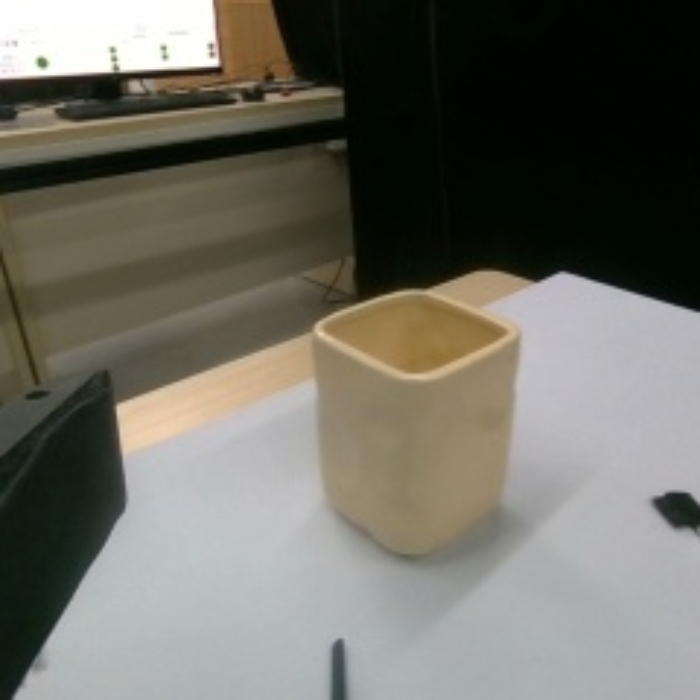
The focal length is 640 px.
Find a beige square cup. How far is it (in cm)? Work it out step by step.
Pixel: (415, 354)
Opposite edges: (415, 290), (415, 552)
Size in the image = 552 − 290 = 262 px
True size ≈ 13.9 cm
Depth = focal length × true size / size in the image = 640 × 13.9 / 262 = 34.0 cm
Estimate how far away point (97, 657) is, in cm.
27.6
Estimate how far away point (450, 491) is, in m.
0.306
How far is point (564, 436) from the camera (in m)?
0.417
